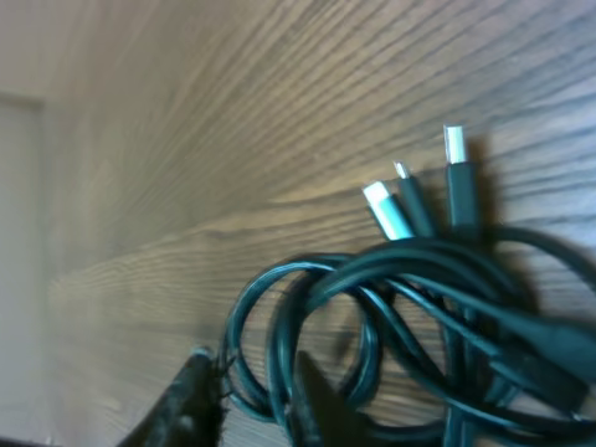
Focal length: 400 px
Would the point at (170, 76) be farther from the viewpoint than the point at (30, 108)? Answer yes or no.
no
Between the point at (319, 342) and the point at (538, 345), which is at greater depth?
the point at (319, 342)
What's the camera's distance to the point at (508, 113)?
13.9 centimeters
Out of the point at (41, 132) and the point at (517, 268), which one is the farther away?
the point at (41, 132)
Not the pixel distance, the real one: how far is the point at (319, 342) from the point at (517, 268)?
10.1 centimeters
